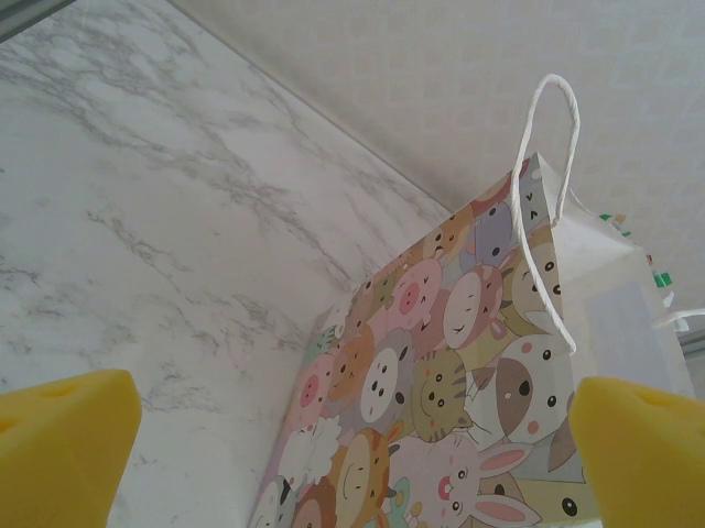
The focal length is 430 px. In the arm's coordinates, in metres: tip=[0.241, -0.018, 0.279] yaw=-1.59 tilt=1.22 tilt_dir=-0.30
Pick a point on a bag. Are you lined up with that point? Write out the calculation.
Bag: pixel (426, 418)
Going straight down, the gripper lands at: (108, 501)
Error right in the picture ≈ 0.109 m
Error up in the picture ≈ 0.033 m
Picture right, in the arm's axes = (cos(yaw), sin(yaw)) = (cos(-1.59), sin(-1.59)) = (-0.019, -1.000)
Picture up, in the arm's axes = (-sin(yaw), cos(yaw)) = (1.000, -0.019)
Move = error right · picture right + error up · picture up = 0.109 · (-0.019, -1.000) + 0.033 · (1.000, -0.019) = (0.031, -0.110) m
Target = tip + move = (0.241, -0.018) + (0.031, -0.110) = (0.272, -0.128) m
Distance to move = √(0.031² + (-0.110)²) = 0.114 m
Lined up (within 0.02 m)? 0.114 ≥ 0.02, so no
